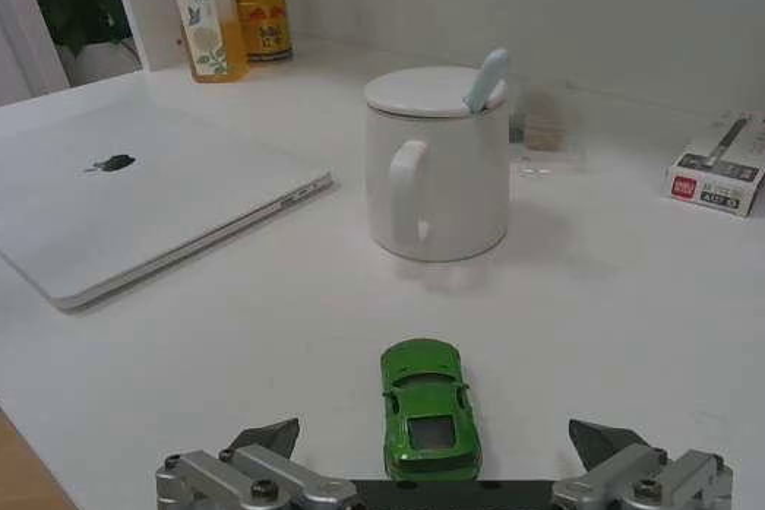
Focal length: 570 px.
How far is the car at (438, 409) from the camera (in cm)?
23.9
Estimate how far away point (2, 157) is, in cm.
49.7
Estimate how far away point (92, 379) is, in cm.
28.5
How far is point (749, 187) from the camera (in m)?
0.377
